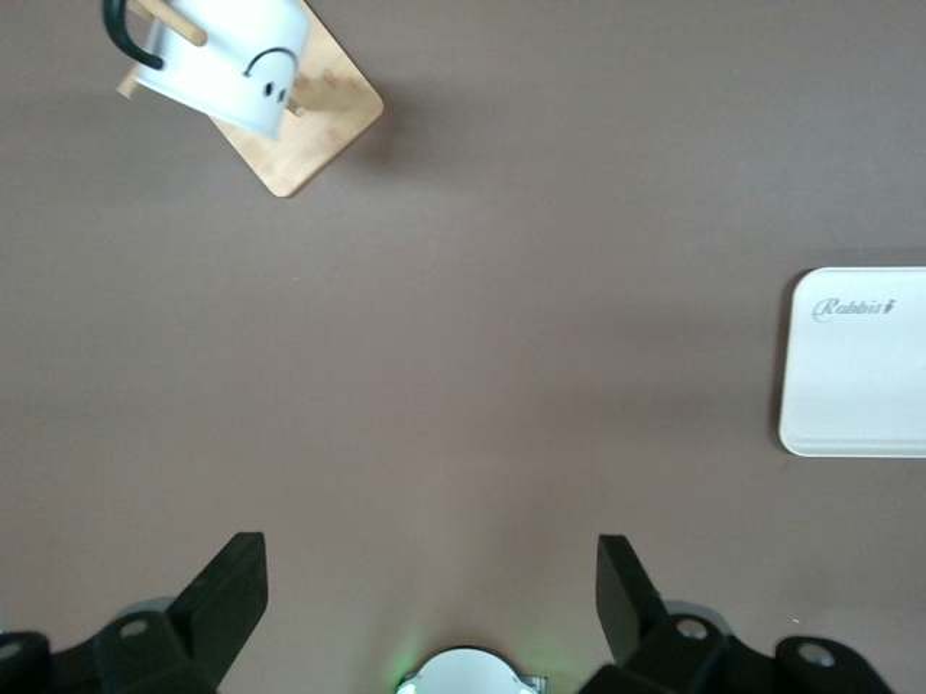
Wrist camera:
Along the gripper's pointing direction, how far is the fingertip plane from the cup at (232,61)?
About 19.7 cm.
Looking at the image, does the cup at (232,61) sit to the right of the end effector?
No.
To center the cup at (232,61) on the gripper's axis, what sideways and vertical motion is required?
13.5 cm to the left / 22.5 cm up.
